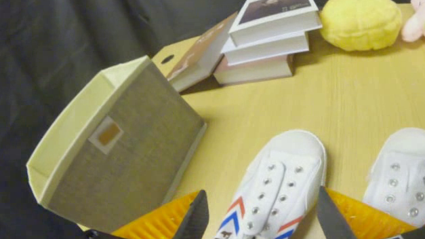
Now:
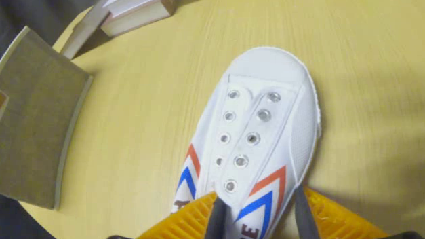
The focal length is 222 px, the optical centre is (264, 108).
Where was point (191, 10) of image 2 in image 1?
[313, 73]
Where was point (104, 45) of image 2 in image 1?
[215, 92]
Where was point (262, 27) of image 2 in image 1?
[391, 102]
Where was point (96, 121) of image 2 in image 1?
[214, 171]
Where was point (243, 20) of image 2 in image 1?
[371, 92]
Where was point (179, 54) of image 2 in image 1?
[313, 119]
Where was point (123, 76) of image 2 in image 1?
[247, 130]
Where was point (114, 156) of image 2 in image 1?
hidden
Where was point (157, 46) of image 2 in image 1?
[285, 106]
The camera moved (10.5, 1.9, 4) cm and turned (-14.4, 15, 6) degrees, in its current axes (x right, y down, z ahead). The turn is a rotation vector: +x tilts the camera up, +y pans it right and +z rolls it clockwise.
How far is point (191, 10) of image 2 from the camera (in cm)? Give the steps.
Same point in image 1: (313, 73)
Lens distortion: too large to triangulate
Estimated depth ≈ 34.4 cm
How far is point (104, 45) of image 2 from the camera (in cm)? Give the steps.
Same point in image 1: (215, 92)
Lens distortion: too large to triangulate
Estimated depth ≈ 36.8 cm
